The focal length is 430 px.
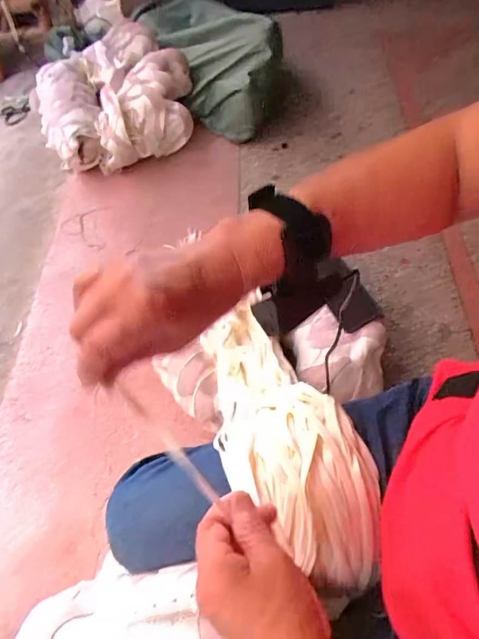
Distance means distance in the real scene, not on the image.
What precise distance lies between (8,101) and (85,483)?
146.1 centimetres

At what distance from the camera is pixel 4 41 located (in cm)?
159.0

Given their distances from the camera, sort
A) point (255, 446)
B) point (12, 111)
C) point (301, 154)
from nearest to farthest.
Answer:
point (255, 446) < point (301, 154) < point (12, 111)

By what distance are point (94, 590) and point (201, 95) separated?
51.36 inches

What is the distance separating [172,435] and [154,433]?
0.118 ft

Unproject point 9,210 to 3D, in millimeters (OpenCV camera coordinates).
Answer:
(-695, -328, 1293)

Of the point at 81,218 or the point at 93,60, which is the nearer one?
the point at 81,218

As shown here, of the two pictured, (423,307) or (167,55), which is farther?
(167,55)

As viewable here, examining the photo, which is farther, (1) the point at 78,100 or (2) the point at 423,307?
(1) the point at 78,100

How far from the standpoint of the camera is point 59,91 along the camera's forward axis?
1272 millimetres

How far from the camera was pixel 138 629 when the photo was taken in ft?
1.112

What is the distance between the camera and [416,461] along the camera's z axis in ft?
1.083

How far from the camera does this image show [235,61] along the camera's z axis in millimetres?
1273

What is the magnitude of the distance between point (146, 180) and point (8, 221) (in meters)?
0.422

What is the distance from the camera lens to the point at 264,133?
1.473 meters

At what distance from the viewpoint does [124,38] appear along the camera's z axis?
1326 mm

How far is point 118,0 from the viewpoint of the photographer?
203.6cm

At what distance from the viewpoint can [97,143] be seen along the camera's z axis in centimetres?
122.3

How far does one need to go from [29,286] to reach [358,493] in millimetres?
1041

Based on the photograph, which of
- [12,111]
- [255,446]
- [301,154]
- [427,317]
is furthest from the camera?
[12,111]

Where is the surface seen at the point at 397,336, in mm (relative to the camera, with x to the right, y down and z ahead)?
(358, 38, 972)

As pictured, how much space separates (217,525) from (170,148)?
4.041ft

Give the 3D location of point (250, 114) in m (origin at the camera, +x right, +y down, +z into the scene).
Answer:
(0.036, -0.658, 1.372)
